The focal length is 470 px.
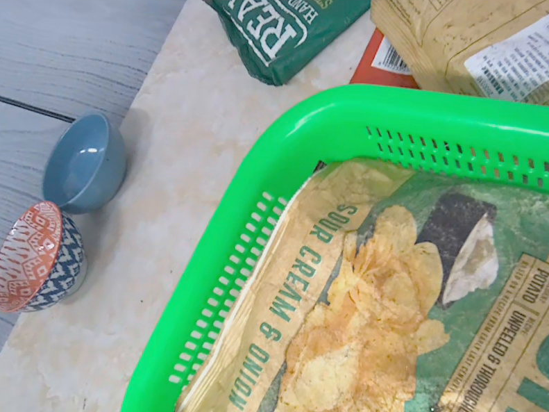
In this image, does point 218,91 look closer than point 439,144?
No

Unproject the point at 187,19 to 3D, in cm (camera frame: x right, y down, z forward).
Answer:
(-10.4, -20.9, 61.9)

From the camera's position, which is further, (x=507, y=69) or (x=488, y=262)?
(x=507, y=69)

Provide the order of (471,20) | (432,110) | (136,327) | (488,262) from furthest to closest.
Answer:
(136,327) > (471,20) > (432,110) > (488,262)

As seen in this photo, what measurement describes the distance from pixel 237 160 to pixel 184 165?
74mm

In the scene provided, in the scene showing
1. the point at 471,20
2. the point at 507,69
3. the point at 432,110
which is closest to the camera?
the point at 432,110

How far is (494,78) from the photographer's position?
295 mm

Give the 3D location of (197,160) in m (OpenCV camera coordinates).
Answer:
(-0.076, -0.039, 0.491)

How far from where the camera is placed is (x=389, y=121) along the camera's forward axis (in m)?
0.263

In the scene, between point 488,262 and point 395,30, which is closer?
point 488,262

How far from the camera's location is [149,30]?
25.97 inches

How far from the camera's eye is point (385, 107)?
0.259 meters

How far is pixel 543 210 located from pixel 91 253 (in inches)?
18.38

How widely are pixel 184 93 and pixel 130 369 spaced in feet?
0.947

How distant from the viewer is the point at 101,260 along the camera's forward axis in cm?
52.2

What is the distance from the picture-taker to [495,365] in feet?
0.625

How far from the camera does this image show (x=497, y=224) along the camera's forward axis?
0.715ft

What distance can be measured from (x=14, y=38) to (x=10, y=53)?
0.052 ft

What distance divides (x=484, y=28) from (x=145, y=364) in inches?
11.69

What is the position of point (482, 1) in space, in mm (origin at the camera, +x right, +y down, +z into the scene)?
(142, -126, 321)

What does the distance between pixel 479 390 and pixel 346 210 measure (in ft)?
0.358

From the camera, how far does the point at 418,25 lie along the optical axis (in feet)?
1.158

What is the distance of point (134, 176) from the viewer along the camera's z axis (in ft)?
1.801
